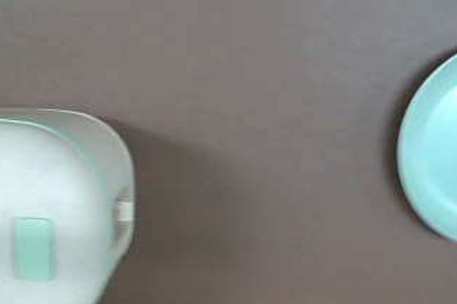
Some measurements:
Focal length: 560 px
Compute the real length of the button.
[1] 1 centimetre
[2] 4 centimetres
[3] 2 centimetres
2
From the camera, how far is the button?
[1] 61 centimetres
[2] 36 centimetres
2
